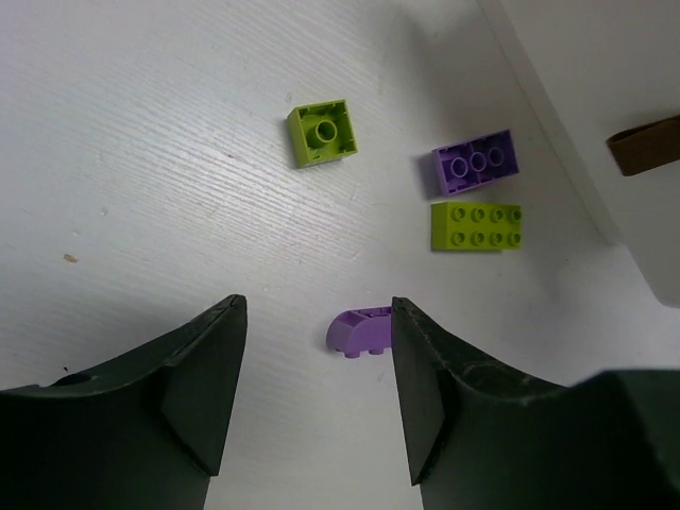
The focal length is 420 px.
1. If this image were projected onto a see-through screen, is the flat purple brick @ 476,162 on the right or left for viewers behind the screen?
left
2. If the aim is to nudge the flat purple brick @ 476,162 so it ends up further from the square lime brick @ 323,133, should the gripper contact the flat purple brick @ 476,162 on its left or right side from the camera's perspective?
left
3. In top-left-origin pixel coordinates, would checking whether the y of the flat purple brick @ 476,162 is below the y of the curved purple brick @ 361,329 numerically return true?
yes
